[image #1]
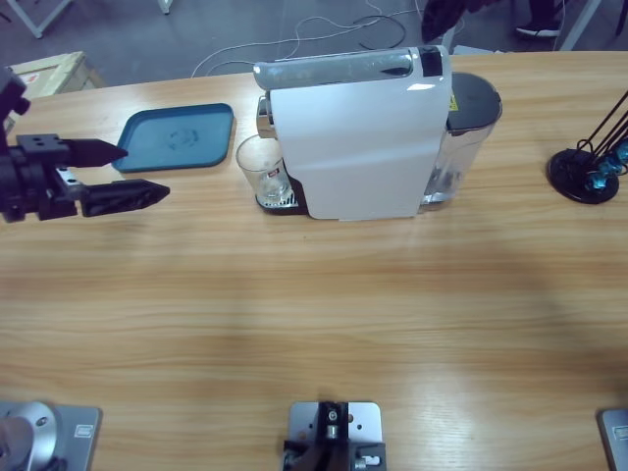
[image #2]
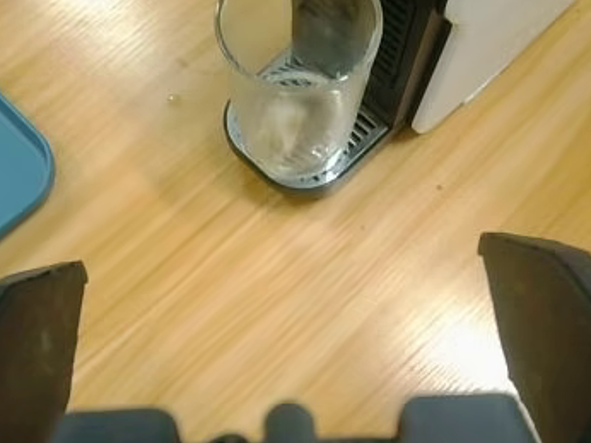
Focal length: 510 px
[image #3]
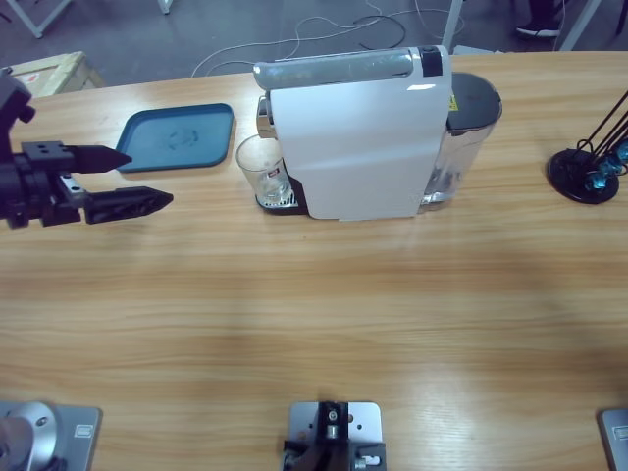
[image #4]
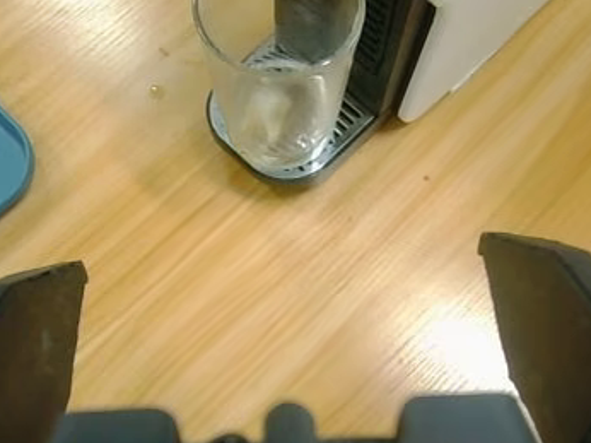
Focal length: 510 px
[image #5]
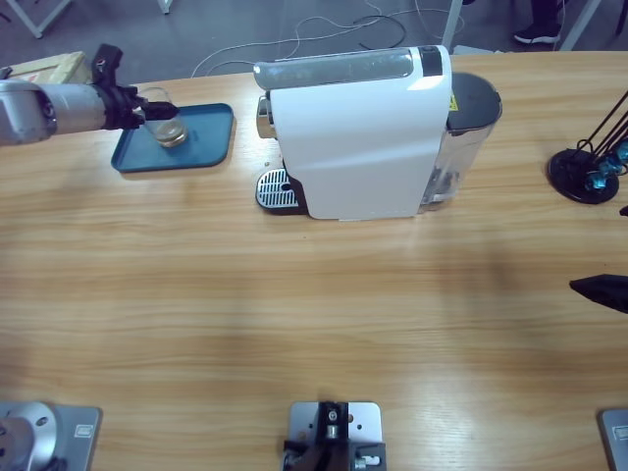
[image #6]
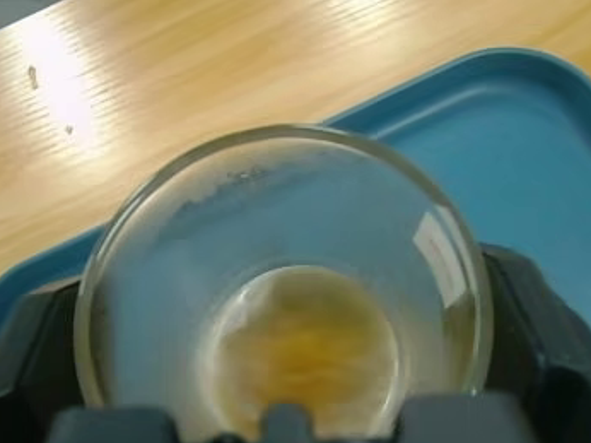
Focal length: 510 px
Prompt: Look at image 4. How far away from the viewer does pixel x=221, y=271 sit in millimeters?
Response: 295 millimetres from the camera.

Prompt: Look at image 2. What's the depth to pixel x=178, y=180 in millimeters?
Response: Roughly 324 millimetres.

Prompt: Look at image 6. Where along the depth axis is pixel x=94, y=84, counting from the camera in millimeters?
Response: Somewhere near 224 millimetres.

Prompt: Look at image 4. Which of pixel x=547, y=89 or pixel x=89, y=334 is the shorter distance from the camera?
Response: I'd say pixel x=89, y=334.

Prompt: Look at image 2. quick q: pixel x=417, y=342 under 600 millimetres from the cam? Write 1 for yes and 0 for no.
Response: 1

